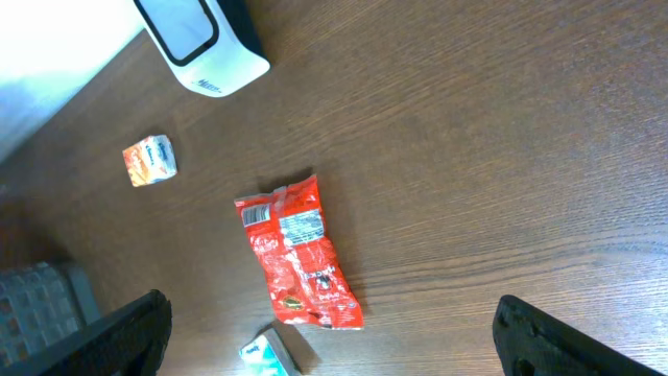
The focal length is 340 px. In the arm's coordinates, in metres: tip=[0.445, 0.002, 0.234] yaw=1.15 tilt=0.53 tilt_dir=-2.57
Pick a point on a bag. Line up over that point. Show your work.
Bag: pixel (311, 297)
Going straight down, the gripper lands at: (450, 190)
Offset right in the picture ~ -0.132 m
Offset up in the picture ~ -0.121 m
Picture right, in the arm's axes = (cos(yaw), sin(yaw)) = (cos(1.15), sin(1.15)) = (0.408, 0.913)
Picture up, in the arm's axes = (-sin(yaw), cos(yaw)) = (-0.913, 0.408)
Move = offset right * picture right + offset up * picture up = -0.132 * (0.408, 0.913) + (-0.121) * (-0.913, 0.408) = (0.057, -0.170) m
Goal = tip + move = (0.445, 0.002) + (0.057, -0.170) = (0.502, -0.168) m
Length of the move = sqrt(0.057**2 + (-0.170)**2) = 0.179 m
Lined up already (within 0.02 m)? 0.179 >= 0.02, so no
